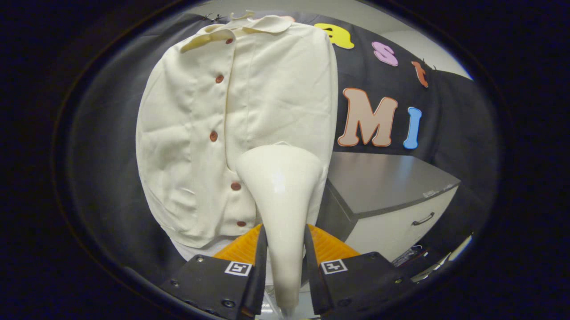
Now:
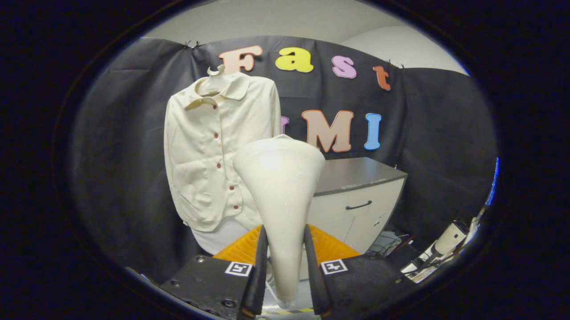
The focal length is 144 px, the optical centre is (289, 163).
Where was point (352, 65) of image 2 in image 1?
[392, 53]
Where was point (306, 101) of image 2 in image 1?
[348, 78]
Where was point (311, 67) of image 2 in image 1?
[351, 45]
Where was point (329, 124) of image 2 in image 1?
[373, 110]
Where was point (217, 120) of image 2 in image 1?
[228, 55]
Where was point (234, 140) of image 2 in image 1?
[254, 86]
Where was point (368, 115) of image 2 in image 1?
[410, 109]
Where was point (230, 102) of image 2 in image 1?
[257, 35]
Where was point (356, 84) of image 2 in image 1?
[398, 73]
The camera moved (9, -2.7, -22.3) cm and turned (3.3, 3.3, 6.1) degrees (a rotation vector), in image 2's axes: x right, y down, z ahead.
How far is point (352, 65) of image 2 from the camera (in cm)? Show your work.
Same point in image 1: (392, 53)
Lens distortion: too large to triangulate
Depth ≈ 70.2 cm
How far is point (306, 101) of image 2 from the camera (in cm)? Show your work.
Same point in image 1: (348, 78)
Lens distortion: too large to triangulate
Depth ≈ 75.7 cm
